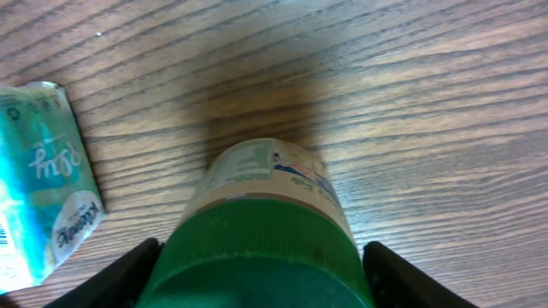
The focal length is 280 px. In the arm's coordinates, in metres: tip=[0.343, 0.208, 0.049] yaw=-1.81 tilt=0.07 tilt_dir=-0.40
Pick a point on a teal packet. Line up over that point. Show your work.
Teal packet: pixel (52, 210)
Going straight down, the gripper lands at: (270, 183)
Offset right in the image ≈ -0.089 m
Offset up in the image ≈ 0.005 m (measured parallel to the ground, though from here the point appears below the landing spot)
Image right, in the arm's axes = (cos(yaw), sin(yaw)) = (cos(-1.81), sin(-1.81)) = (-0.237, -0.972)
Image up, in the arm's axes = (-sin(yaw), cos(yaw)) = (0.972, -0.237)
Move = offset right × image right + offset up × image up = -0.089 × (-0.237, -0.972) + 0.005 × (0.972, -0.237) = (0.026, 0.085) m
Goal = tip + move = (0.343, 0.208) + (0.026, 0.085) = (0.369, 0.293) m
Length of the move = √(0.026² + 0.085²) = 0.089 m
Already lined up (within 0.02 m)? 0.089 ≥ 0.02, so no
